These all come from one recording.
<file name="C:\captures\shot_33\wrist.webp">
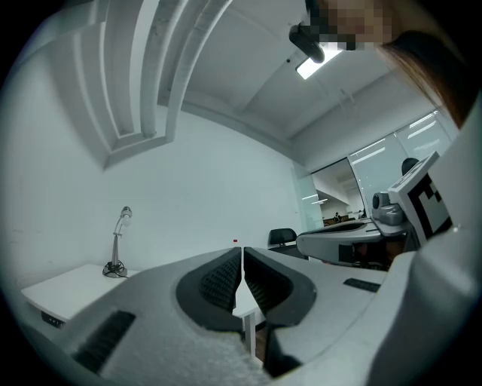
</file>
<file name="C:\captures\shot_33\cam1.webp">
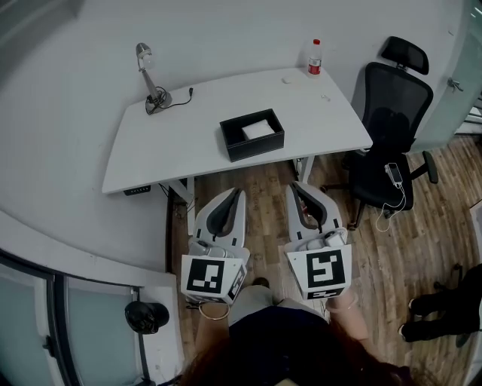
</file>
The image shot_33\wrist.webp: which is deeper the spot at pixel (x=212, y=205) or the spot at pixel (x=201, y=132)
the spot at pixel (x=201, y=132)
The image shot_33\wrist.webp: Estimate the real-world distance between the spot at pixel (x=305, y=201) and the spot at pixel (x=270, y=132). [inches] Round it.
69 inches
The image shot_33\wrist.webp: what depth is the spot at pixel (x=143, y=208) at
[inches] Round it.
27 inches
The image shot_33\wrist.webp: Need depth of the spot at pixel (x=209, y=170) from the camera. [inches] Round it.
44 inches
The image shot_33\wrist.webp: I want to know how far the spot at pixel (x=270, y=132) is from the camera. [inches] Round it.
98 inches
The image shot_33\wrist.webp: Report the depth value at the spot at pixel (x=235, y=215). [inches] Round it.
43 inches
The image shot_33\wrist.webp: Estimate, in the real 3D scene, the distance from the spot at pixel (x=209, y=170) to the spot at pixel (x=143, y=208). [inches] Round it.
27 inches
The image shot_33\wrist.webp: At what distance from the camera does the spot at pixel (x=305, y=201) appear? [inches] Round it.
78 inches
